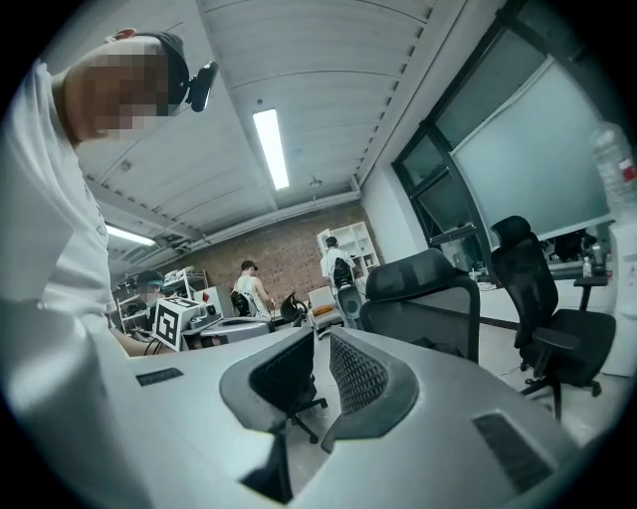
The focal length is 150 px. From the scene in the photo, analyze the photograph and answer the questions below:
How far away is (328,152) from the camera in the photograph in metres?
2.106

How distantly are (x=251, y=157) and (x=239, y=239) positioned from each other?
2013 millimetres

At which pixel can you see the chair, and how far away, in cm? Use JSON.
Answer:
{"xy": [423, 297], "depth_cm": 52.8}

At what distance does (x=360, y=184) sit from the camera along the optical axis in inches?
117.06

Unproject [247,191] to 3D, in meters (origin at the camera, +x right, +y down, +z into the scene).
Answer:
(-1.237, -1.085, 2.364)

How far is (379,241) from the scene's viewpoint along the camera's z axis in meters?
3.106

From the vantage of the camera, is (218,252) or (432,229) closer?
(432,229)

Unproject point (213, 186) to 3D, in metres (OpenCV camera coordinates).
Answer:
(-1.601, -1.028, 1.910)

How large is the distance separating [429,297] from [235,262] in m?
3.371

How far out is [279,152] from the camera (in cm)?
141.5

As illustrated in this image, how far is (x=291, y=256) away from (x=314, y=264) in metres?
0.510

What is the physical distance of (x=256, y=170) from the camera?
1.765 metres

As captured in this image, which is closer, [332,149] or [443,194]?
[443,194]

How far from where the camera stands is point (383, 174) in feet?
7.524

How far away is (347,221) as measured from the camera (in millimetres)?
3297

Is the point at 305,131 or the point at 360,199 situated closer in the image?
the point at 305,131

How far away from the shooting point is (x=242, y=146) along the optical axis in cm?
132.7

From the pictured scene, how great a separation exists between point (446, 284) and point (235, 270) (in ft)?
11.208
